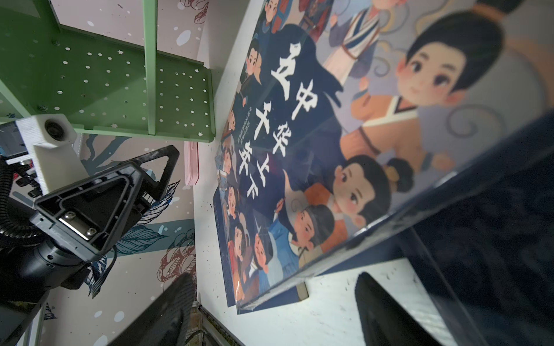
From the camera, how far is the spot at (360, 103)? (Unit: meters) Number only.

0.077

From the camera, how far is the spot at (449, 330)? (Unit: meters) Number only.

0.077

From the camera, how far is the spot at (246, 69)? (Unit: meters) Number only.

0.179

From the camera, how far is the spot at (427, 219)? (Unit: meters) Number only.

0.082

